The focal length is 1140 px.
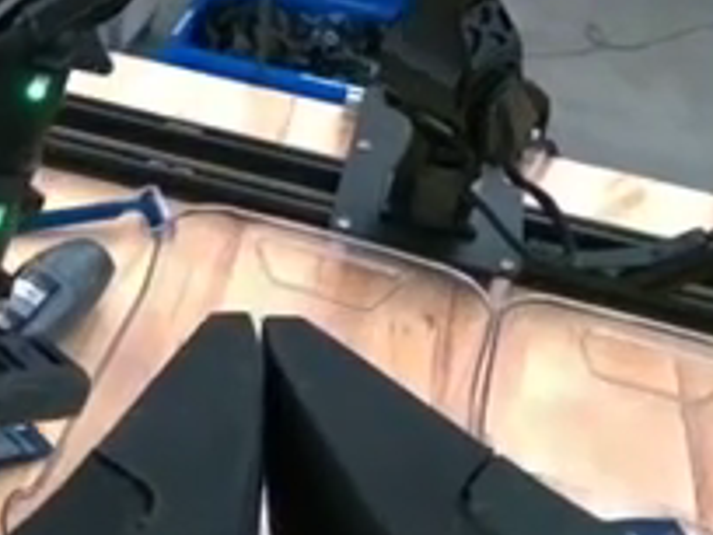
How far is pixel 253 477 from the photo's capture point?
0.081 meters

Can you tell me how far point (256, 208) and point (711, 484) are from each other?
1.065 feet

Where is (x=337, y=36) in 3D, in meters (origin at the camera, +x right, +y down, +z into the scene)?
(-0.051, -0.525, 2.572)

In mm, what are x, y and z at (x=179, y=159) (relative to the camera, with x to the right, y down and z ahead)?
(-127, -77, 796)

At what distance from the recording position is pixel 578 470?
0.655 meters

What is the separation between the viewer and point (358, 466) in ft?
0.255

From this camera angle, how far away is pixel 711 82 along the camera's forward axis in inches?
129.33

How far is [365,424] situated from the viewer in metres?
0.083

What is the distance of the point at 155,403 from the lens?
8.4 cm

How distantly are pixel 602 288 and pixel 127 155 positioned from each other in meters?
0.331

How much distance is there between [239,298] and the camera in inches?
27.76

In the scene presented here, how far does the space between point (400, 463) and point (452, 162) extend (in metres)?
0.680

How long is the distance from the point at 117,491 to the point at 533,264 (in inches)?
28.28

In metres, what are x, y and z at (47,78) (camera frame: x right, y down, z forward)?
(-0.124, -0.075, 0.436)

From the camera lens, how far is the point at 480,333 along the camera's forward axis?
0.730 metres

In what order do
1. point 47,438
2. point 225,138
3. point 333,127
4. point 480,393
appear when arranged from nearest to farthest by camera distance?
point 47,438
point 480,393
point 225,138
point 333,127

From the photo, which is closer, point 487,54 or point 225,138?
point 487,54

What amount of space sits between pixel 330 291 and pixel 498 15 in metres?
0.198

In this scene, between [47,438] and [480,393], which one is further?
[480,393]

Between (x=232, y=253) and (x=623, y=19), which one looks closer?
(x=232, y=253)

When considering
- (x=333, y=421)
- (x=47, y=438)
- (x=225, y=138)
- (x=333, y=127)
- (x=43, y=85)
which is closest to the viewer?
(x=333, y=421)

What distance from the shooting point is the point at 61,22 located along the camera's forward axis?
415 millimetres

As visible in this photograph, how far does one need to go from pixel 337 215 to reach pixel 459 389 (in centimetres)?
15.6
